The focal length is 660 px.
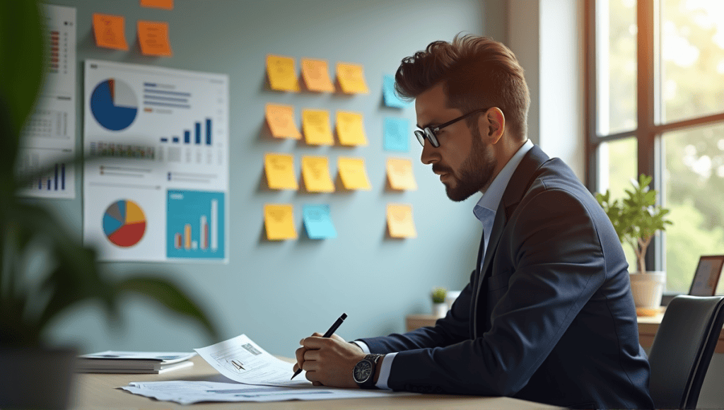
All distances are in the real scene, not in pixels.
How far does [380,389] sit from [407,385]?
0.15 ft

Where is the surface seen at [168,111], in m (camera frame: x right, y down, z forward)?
(-0.70, -0.34, 2.40)

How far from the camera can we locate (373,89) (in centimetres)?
278

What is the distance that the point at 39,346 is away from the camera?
0.50 m

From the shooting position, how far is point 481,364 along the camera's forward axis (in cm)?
95

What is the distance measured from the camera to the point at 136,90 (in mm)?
2361

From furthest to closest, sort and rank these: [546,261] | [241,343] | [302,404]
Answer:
[241,343] > [546,261] > [302,404]

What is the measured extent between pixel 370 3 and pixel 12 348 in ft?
8.32

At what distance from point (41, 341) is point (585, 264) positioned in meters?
0.82

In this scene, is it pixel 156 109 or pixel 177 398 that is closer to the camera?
pixel 177 398

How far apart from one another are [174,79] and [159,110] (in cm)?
13

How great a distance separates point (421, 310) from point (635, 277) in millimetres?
886

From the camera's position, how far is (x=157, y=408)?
82cm

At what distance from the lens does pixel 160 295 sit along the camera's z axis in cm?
45

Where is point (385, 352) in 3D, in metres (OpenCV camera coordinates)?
(0.05, 0.29, 1.32)

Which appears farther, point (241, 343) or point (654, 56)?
point (654, 56)

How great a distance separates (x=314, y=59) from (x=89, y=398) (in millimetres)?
1948

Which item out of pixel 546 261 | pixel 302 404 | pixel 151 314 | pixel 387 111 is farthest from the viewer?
pixel 387 111

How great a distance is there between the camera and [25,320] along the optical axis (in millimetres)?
453

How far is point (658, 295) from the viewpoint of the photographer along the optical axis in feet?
7.52

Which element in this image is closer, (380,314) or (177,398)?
(177,398)

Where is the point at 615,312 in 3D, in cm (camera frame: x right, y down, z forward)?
(43, 18, 113)

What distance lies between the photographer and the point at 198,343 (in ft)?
7.84
